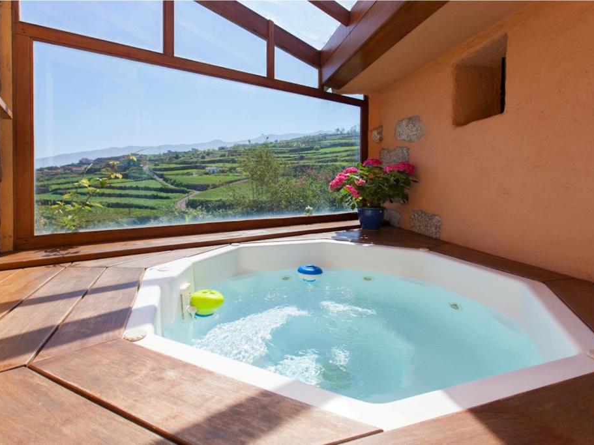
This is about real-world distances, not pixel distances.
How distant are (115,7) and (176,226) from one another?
5.20ft

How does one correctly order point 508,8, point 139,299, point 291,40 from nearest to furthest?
point 139,299 → point 508,8 → point 291,40

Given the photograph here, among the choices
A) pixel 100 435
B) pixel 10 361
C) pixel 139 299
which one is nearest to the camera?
pixel 100 435

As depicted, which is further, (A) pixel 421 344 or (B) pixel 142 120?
(B) pixel 142 120

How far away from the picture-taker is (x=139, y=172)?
8.08 ft

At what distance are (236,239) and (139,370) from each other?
1596 mm

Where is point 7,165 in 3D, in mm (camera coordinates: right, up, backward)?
(-1748, 343, -1955)

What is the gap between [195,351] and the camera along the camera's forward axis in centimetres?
89

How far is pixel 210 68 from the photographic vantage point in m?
2.64

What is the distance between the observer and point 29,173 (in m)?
2.03

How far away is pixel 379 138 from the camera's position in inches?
134

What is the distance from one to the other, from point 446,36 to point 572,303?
1.83m

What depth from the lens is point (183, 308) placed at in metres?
1.61

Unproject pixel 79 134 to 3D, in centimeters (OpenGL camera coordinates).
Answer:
(-149, 60, -222)

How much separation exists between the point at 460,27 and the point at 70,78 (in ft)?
8.45

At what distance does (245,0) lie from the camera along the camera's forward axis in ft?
8.79

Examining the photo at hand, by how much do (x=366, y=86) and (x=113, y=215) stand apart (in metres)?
2.56

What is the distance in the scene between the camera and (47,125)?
6.94 feet

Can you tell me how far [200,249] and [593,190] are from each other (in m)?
2.18

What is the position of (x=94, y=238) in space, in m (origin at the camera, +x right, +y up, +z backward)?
(-1.41, -0.11, -2.25)

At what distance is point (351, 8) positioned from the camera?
2.53 m

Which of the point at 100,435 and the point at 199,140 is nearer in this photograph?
the point at 100,435

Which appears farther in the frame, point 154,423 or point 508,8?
point 508,8
